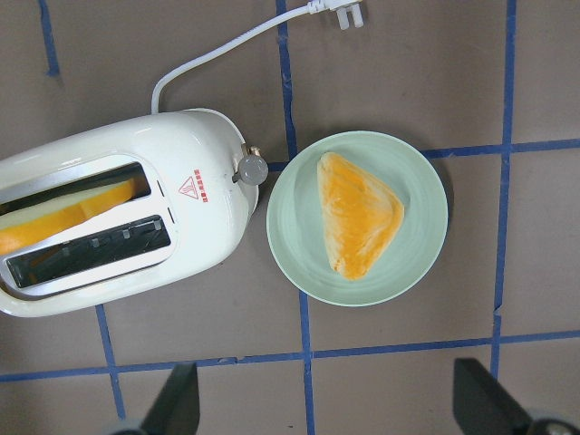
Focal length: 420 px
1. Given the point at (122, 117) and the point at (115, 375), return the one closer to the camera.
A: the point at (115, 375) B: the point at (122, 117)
B
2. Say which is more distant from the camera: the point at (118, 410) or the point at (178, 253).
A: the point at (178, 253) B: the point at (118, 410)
B
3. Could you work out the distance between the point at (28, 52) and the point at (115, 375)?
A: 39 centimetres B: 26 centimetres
A
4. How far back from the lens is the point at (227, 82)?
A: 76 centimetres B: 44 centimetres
B
